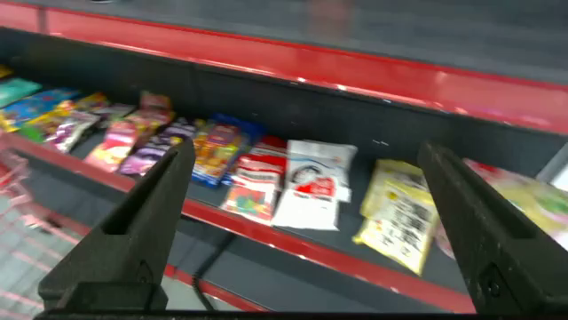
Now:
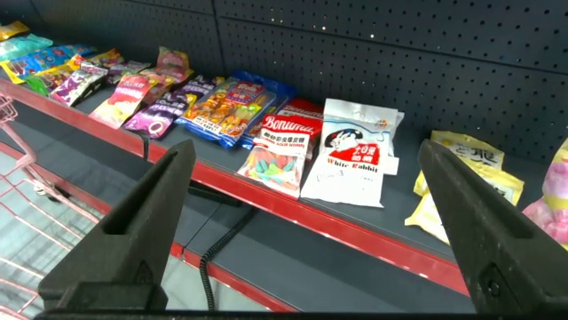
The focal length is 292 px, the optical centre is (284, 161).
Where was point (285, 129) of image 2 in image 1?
[257, 168]
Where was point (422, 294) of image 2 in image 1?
[385, 292]
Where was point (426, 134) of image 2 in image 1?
[372, 164]
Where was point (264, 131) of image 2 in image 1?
[240, 170]
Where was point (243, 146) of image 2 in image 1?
[224, 183]
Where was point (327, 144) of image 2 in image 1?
[292, 180]
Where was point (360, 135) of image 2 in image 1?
[319, 171]
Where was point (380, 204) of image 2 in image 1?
[336, 228]
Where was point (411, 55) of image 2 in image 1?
[356, 103]
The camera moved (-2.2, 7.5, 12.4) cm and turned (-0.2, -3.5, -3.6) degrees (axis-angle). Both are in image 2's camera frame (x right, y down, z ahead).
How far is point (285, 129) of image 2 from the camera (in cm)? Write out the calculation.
In image 1: (257, 168)
Lens distortion: small
Corrected for the turn = (257, 168) rotated by (0.2, 3.5, 3.6) degrees = (275, 166)
Disparity in y = 166 - 129 = 37 px
Pixels from centre = 166 - 161 = 5 px
Depth = (focal length × move down - pixels from centre × move ahead) / disparity = (292 × 7.5 - 5 × 12.4) / 37 = (2190 - 62) / 37 = 2128 / 37 = 57.5 cm
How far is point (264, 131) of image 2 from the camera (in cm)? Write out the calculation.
In image 1: (240, 170)
Lens distortion: small
Corrected for the turn = (240, 170) rotated by (0.2, 3.5, 3.6) degrees = (258, 167)
Disparity in y = 167 - 131 = 36 px
Pixels from centre = 167 - 161 = 6 px
Depth = (focal length × move down - pixels from centre × move ahead) / disparity = (292 × 7.5 - 6 × 12.4) / 36 = (2190 - 74.4) / 36 = 2115.6 / 36 = 58.8 cm
